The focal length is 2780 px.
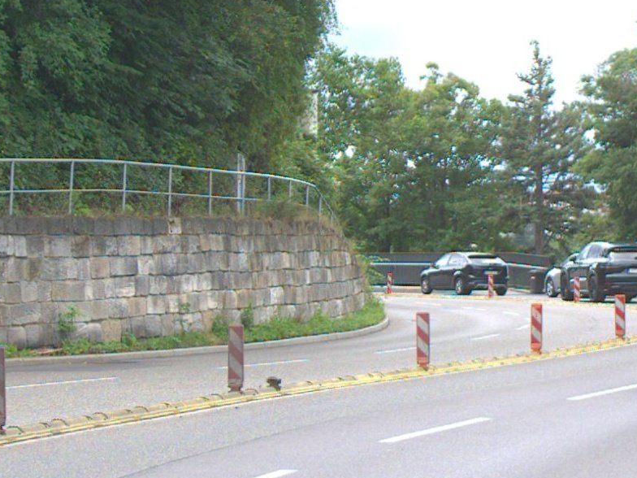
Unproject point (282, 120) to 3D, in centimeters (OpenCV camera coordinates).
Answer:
(-67, -220, 5215)

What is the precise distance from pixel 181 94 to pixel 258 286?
11.3 feet

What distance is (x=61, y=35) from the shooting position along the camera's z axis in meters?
41.7

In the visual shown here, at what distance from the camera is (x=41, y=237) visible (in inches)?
1496

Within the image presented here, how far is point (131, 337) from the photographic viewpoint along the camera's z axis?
40397 mm

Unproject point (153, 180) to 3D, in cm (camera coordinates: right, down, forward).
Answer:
(-273, -97, 4588)

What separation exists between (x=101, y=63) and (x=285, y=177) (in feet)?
45.1

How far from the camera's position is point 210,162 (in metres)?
49.6

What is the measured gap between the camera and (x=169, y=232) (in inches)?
1652

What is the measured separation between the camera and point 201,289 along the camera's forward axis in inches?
1699

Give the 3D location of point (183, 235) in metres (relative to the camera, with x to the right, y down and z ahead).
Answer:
(-2.07, -0.05, 42.51)

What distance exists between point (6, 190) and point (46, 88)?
7.20 ft

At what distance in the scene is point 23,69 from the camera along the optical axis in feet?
131

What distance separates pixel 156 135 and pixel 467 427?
22961 millimetres

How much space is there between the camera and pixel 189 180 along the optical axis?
1893 inches

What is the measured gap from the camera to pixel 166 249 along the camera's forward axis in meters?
41.9
